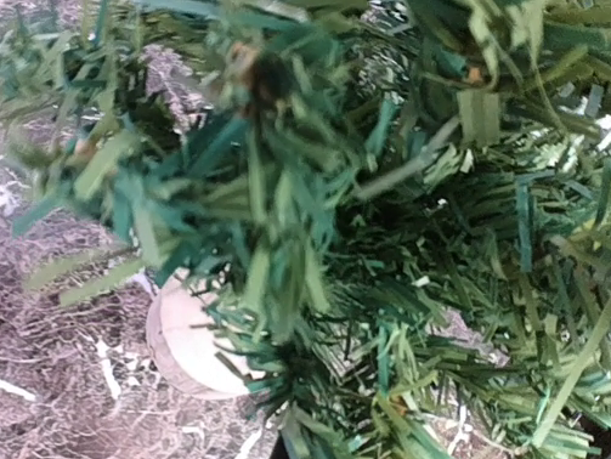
Question: does point [135, 347] sit closer to the lens than point [28, 358] does
Answer: No

Question: Is the gap between the camera and point [451, 437] smaller than 50 cm?
Answer: Yes

Question: Estimate how far from the lens point [72, 360] is. Use centimetres.
Answer: 22.9

Question: distance from camera to point [187, 442]? Use centimetres.
Answer: 24.3

Question: Calculate the distance from point [28, 358] to point [135, 347]. Use centimetres.
Answer: 7.3

